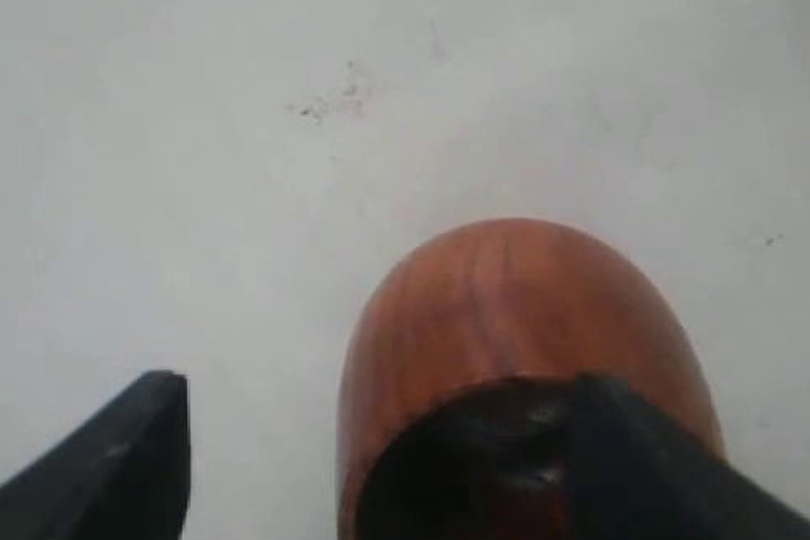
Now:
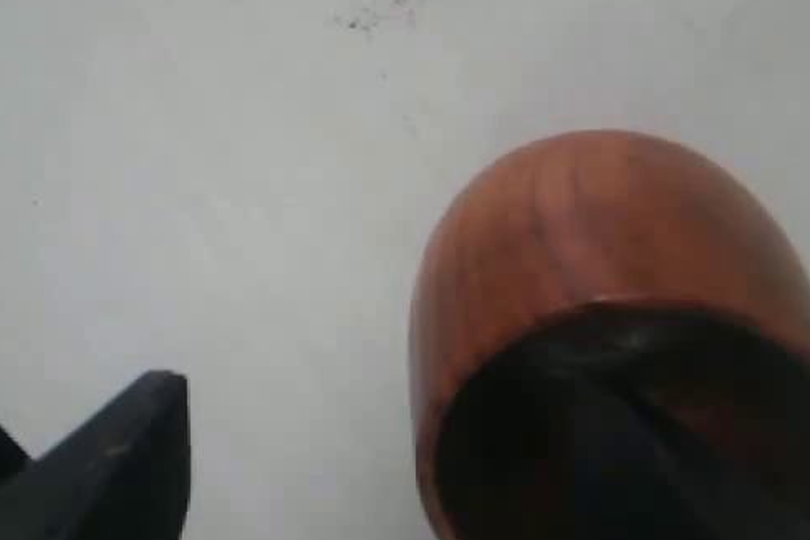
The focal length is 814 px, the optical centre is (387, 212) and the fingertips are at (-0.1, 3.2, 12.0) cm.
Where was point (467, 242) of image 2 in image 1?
[406, 310]
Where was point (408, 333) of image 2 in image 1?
[340, 391]
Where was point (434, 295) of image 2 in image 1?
[371, 356]
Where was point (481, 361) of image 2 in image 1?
[410, 421]
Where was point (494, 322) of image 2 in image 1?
[426, 386]
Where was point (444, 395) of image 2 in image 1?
[373, 449]
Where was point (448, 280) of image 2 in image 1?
[384, 343]
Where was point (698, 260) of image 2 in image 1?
[608, 343]
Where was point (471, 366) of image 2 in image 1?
[400, 425]
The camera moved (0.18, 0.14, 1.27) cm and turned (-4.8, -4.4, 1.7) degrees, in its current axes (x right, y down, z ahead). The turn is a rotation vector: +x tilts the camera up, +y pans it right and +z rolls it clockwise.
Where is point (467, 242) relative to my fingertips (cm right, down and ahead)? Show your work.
Same point in image 1: (406, 310)
Lens distortion: small
With the camera's turn undone = (406, 310) rotated by (4.8, 4.4, -1.7) degrees = (470, 240)
Parallax in x = 470 - 467 = 3 px, too small to triangulate
Depth by eye ≈ 13.9 cm
Right of the camera = (x - centre x) * depth / focal length = (467 - 387) * 13.9 / 814 = 1.4 cm
Down from the camera = (y - centre y) * depth / focal length = (242 - 212) * 13.9 / 814 = 0.5 cm
From the fingertips = (right, down, depth) - fingertips = (1.4, 0.5, 13.9) - (-0.1, 3.2, 12.0) = (1.5, -2.7, 1.9) cm
Between the fingers? no
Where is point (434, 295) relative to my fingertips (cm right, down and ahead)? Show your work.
Same point in image 1: (371, 356)
Lens distortion: small
With the camera's turn undone = (371, 356) rotated by (4.8, 4.4, -1.7) degrees = (437, 286)
Parallax in y = 286 - 295 = -9 px, too small to triangulate
Depth by eye ≈ 13.8 cm
Right of the camera = (x - centre x) * depth / focal length = (434 - 387) * 13.8 / 814 = 0.8 cm
Down from the camera = (y - centre y) * depth / focal length = (295 - 212) * 13.8 / 814 = 1.4 cm
From the fingertips = (right, down, depth) - fingertips = (0.8, 1.4, 13.8) - (-0.1, 3.2, 12.0) = (0.9, -1.8, 1.8) cm
Between the fingers? no
